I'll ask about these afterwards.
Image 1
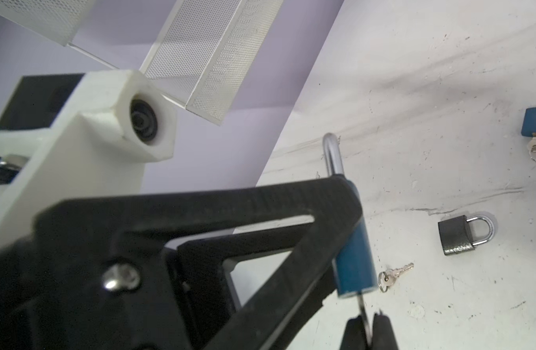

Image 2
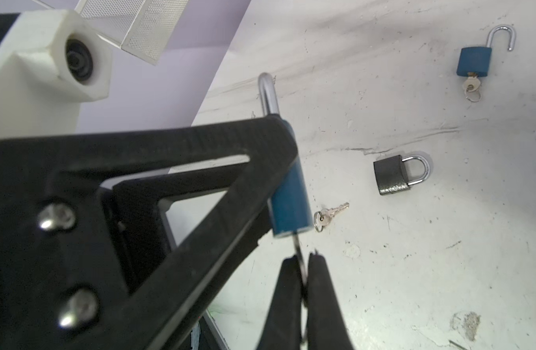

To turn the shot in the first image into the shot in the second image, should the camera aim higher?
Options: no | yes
no
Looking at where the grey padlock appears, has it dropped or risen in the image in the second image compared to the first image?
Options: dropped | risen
risen
